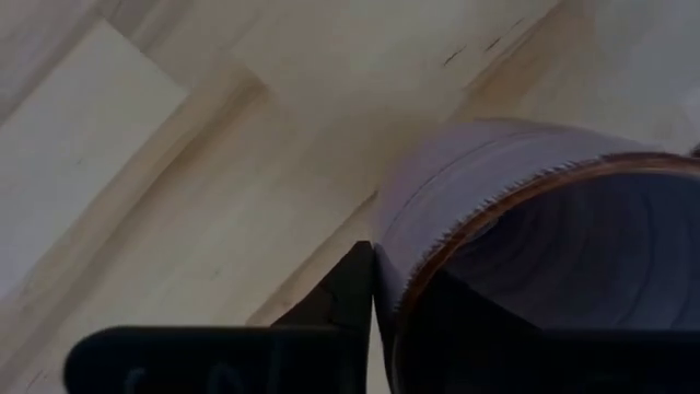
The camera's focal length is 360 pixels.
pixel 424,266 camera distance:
7.5 cm
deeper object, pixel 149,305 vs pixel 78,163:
pixel 149,305
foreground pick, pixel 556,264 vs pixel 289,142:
pixel 556,264
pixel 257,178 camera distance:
16.5 cm
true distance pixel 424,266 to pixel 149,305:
15.6 cm
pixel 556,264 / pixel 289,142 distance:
12.1 cm
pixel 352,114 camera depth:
16.5 cm
